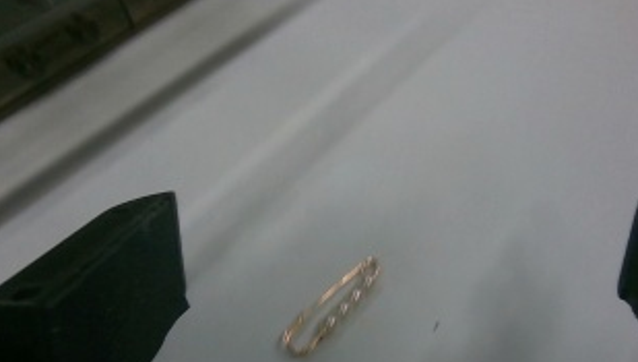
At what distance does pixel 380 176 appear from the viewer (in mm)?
167

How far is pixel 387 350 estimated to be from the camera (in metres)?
0.13

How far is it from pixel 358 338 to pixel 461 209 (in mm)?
59

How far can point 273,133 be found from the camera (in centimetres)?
18.3

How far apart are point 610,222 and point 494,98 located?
68 millimetres

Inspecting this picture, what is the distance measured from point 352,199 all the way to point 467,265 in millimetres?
46

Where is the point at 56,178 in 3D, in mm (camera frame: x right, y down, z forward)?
(-97, -1, 176)

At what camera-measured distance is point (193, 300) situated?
5.71 inches

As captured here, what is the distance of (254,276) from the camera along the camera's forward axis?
5.84 inches

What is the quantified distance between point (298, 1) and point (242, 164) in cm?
10.5

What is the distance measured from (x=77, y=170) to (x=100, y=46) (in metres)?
0.07

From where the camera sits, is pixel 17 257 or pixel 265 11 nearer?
pixel 17 257

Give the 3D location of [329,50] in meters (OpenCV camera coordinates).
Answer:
(0.005, -0.060, 0.210)

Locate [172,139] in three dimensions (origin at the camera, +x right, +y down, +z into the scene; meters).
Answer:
(-0.058, -0.016, 0.184)

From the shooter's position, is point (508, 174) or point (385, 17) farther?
point (385, 17)

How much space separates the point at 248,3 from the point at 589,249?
7.59 inches

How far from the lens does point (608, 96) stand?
183 mm

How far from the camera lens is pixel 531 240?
14.8 cm

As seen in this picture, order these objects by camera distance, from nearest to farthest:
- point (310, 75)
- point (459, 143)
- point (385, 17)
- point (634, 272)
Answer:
point (634, 272) → point (459, 143) → point (310, 75) → point (385, 17)

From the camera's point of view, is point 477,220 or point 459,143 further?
point 459,143

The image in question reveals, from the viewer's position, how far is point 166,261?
0.08 m

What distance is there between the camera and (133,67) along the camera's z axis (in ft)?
0.69

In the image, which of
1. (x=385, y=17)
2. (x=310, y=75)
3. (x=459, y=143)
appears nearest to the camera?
(x=459, y=143)
